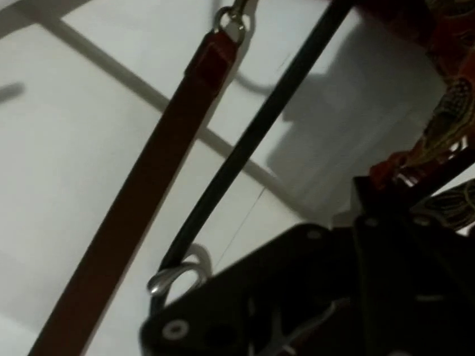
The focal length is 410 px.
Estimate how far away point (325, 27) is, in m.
0.251
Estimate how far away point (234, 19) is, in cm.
27.3
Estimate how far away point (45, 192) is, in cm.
22.4
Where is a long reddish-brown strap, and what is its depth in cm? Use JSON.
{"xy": [84, 300], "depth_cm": 21.3}
